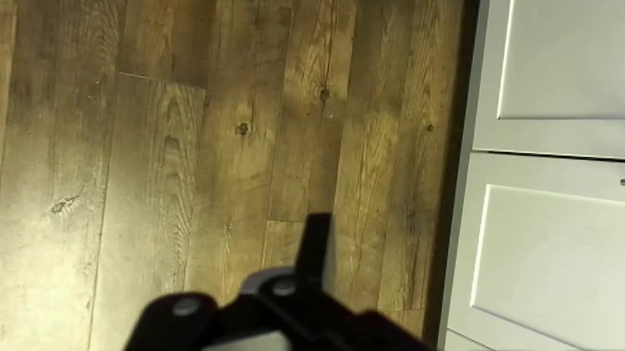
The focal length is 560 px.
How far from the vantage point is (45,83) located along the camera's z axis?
97.6 centimetres

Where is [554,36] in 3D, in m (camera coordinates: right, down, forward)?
(0.497, -0.287, 1.096)

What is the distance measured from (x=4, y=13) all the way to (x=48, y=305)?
0.48 metres

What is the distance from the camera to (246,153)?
3.758ft

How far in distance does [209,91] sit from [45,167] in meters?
0.31

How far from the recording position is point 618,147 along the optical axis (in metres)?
0.93

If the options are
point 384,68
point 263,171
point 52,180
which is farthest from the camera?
point 384,68

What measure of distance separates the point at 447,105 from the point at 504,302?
513 millimetres

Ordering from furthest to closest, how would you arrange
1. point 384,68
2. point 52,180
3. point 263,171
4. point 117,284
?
point 384,68
point 263,171
point 117,284
point 52,180

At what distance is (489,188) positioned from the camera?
1.24m

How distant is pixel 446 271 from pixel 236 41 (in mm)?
776

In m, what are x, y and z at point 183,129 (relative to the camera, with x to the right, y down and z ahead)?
(-0.238, -0.086, 1.085)

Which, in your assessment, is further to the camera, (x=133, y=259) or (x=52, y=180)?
(x=133, y=259)

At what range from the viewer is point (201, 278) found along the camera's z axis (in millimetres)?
1130

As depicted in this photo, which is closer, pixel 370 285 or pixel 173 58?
pixel 173 58

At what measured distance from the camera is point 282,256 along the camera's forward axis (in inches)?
47.43

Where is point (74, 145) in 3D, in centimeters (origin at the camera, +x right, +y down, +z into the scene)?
(-39.9, -5.0, 100.5)

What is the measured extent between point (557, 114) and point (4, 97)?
982 mm

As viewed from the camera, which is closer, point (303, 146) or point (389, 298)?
point (303, 146)

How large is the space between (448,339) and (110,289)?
2.491ft

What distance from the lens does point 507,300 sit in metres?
1.15

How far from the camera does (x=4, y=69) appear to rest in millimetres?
949

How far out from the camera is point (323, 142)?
1.22 m
